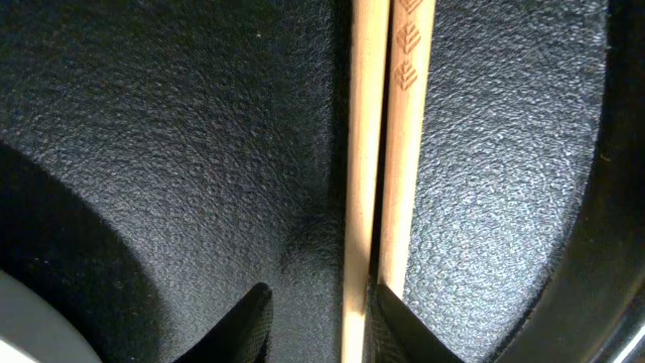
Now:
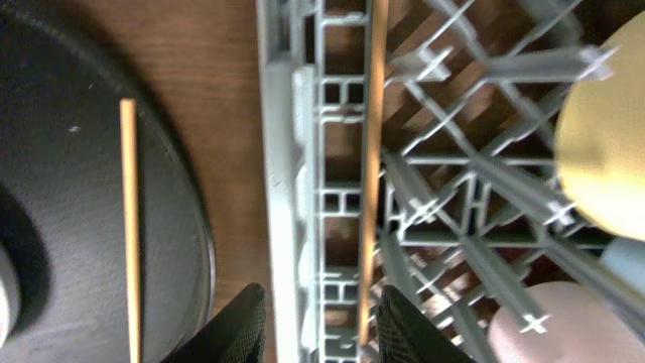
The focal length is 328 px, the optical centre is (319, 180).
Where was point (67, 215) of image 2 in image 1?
[209, 199]
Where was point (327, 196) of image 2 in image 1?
out of view
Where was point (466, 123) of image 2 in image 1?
out of view
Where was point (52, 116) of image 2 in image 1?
out of view
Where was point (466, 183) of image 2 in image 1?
out of view
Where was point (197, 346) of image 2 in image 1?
on the gripper
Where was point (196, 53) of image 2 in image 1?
out of view
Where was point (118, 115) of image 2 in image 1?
out of view
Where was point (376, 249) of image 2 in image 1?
out of view
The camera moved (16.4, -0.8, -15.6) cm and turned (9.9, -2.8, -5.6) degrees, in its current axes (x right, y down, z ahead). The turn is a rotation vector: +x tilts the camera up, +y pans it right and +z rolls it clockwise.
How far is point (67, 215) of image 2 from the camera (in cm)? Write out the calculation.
Match in image 1: (209, 199)
Lens distortion: small
Without the rotation = (209, 199) rotated by (-9.9, 2.8, 5.6) degrees = (220, 246)
Disparity in x = 220 - 67 = 153 px
Pixels from centre = 220 - 319 = -99 px
Depth = (focal length * move right - pixels from centre * move ahead) / disparity = (328 * 16.4 - (-99) * (-15.6)) / 153 = (5379.2 - 1544.4) / 153 = 3834.8 / 153 = 25.1 cm
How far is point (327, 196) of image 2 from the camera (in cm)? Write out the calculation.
Match in image 1: out of view, so can't triangulate
Estimated depth: about 21.5 cm
